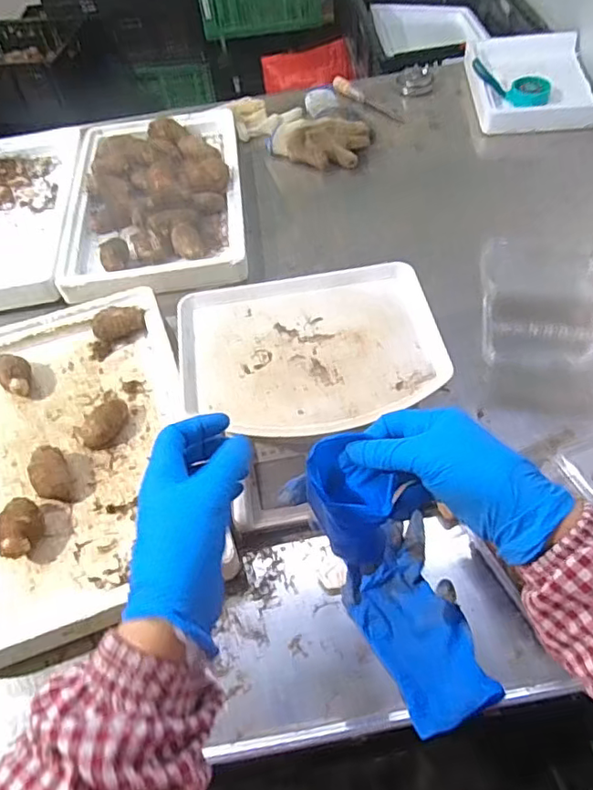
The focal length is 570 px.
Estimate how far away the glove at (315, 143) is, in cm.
109.0
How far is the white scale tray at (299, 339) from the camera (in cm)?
65.9
